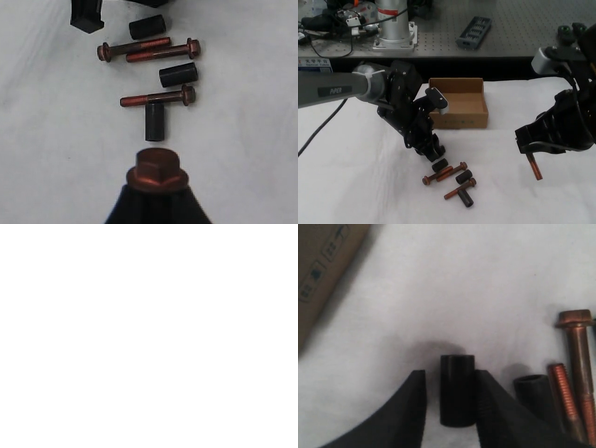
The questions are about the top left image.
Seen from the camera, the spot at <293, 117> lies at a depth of 29.5 cm.
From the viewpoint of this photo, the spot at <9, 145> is 36.8 cm away.
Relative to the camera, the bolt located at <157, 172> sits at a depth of 10.1 cm.
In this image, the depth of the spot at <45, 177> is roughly 35.1 cm.
